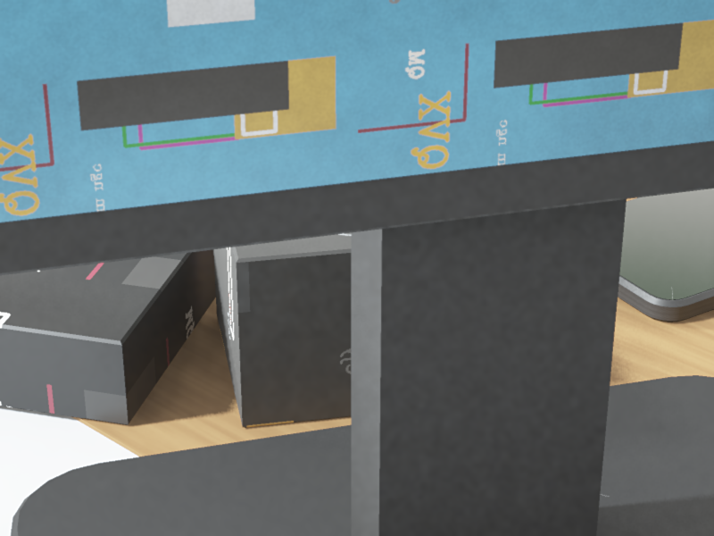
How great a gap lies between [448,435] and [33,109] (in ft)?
0.42

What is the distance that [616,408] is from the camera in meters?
0.46

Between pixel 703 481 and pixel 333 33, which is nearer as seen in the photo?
pixel 333 33

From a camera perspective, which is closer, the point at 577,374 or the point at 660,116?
the point at 660,116

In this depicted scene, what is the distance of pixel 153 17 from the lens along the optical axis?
0.29 m

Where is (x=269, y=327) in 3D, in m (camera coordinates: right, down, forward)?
(-0.025, 0.017, 0.456)

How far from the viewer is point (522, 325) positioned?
0.36 meters

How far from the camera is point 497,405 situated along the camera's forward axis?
367mm

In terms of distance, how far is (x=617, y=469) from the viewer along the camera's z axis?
436mm

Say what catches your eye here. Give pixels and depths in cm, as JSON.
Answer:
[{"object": "box", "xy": [98, 332], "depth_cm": 46.2}]

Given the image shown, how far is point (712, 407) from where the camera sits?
46.3cm

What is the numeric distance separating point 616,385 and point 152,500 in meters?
0.14

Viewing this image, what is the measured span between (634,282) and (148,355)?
0.16 meters

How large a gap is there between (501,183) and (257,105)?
0.06 m

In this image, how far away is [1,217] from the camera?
0.30 meters

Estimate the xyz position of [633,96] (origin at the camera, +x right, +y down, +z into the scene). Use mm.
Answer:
(56, -35, 327)

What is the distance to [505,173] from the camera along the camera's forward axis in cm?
32.8
